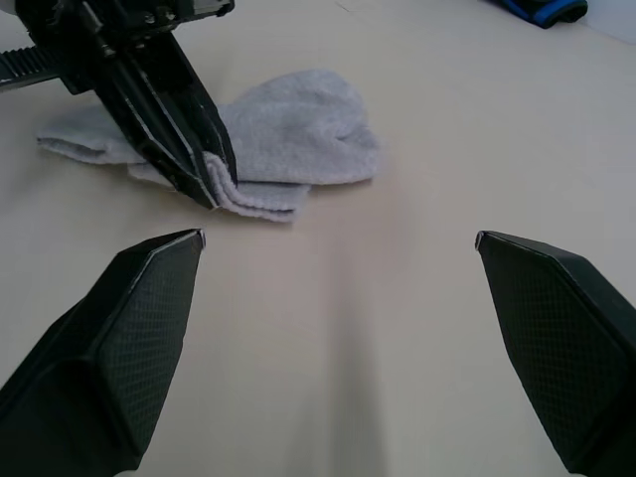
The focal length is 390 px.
the spot at pixel [589, 404] camera distance	62 mm
measured depth of the spot at pixel [30, 75]	144 mm
the spot at pixel [393, 448] depth estimate	125 mm
the spot at pixel [214, 203] distance to camera	171 mm
the spot at pixel [85, 143] depth from viewpoint	198 mm
straight-line distance the spot at pixel [589, 404] to the spot at pixel [393, 448]	78 mm
